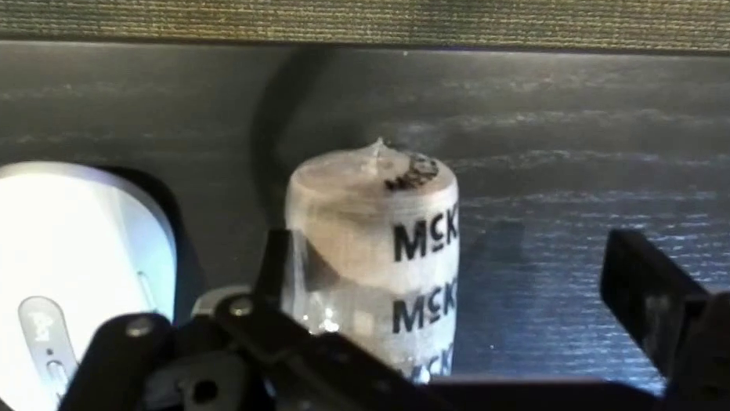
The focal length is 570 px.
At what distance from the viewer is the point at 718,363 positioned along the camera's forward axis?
0.308 feet

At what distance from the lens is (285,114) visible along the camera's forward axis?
0.186m

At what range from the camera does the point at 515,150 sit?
0.637ft

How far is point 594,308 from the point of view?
0.214 m

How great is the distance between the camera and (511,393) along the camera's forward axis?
9.5 centimetres

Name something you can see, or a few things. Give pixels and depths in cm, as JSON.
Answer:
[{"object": "white mouse", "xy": [58, 271], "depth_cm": 16.1}]

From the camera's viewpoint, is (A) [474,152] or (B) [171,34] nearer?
(A) [474,152]

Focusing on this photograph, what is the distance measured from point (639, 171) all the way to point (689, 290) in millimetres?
79

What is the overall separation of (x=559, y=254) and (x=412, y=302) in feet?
0.254

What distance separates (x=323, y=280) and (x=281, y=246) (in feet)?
0.057

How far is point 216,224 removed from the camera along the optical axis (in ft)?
0.641

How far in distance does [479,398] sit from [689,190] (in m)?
0.148

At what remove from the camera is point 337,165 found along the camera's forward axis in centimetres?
16.2

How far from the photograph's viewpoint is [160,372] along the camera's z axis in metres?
0.098

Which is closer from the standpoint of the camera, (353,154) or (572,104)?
(353,154)

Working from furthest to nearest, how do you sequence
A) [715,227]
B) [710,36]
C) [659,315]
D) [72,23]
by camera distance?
1. [710,36]
2. [72,23]
3. [715,227]
4. [659,315]

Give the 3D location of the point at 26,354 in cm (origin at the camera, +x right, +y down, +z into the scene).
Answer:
(-10.1, 4.4, 16.9)

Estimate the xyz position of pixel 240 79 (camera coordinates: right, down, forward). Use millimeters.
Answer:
(-40, -40, 182)
